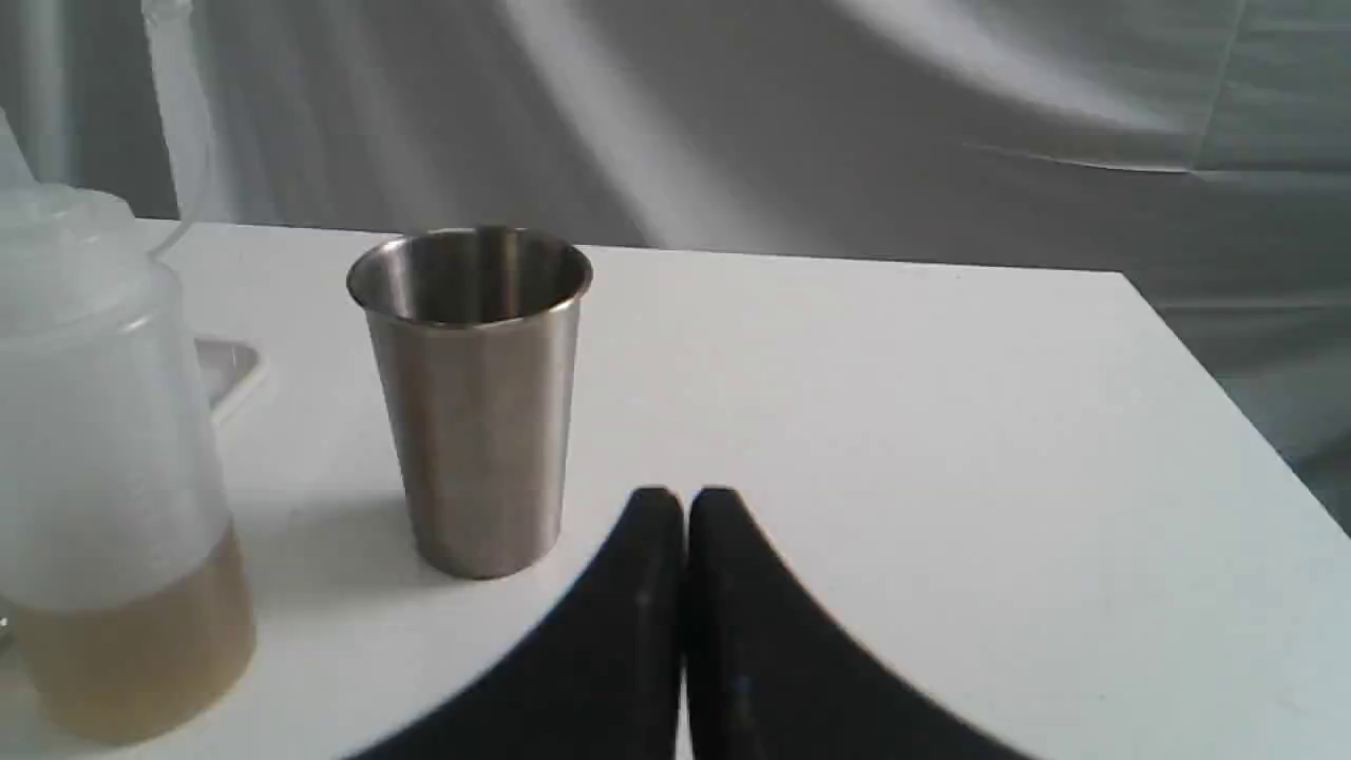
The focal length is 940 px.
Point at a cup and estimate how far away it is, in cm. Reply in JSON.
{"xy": [473, 402], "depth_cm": 33.6}
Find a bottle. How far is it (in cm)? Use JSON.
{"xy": [107, 476], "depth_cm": 27.5}
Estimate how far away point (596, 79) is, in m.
0.921
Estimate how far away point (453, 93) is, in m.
0.932
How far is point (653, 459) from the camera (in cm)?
47.4
